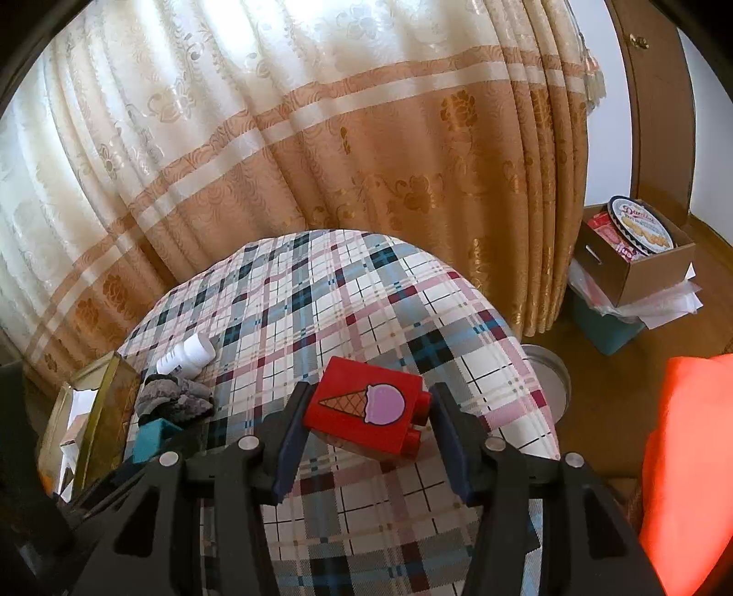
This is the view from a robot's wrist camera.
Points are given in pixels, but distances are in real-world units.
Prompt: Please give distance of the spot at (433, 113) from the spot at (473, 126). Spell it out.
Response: four inches

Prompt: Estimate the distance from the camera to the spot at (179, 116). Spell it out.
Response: eleven inches

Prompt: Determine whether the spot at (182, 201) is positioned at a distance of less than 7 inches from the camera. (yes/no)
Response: no

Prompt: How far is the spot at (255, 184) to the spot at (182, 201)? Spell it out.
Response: five inches

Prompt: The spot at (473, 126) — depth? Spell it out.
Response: seventeen inches

